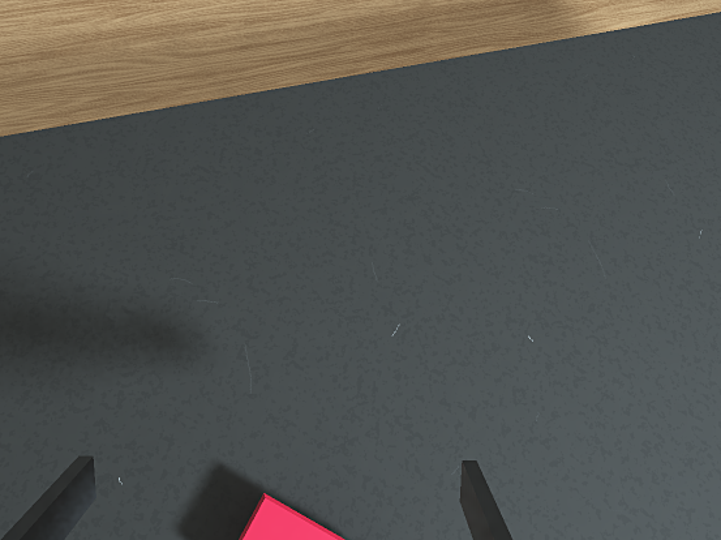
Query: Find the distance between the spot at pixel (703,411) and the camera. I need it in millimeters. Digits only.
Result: 279
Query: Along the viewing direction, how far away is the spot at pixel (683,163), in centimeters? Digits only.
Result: 35.9
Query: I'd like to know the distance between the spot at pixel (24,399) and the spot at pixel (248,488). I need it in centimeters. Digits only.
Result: 10.6
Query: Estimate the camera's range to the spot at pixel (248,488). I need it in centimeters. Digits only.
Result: 22.9
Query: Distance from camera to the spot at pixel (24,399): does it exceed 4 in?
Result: yes
